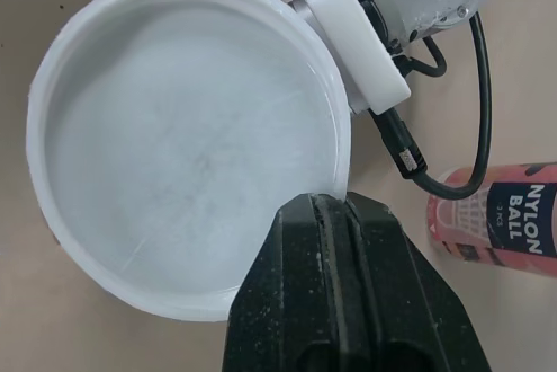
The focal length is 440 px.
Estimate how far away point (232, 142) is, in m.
0.108
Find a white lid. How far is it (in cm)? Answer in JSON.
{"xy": [188, 99], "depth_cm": 10.5}
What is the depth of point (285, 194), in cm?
10.6
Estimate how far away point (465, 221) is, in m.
0.266
